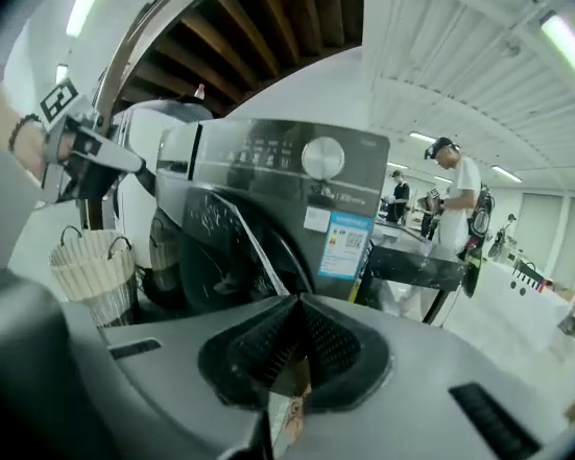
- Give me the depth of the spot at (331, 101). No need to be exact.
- Approximately 137cm
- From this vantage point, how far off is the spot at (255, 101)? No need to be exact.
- Approximately 153cm
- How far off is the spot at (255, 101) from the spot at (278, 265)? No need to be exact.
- Approximately 205cm
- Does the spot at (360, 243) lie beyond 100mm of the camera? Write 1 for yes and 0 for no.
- 1
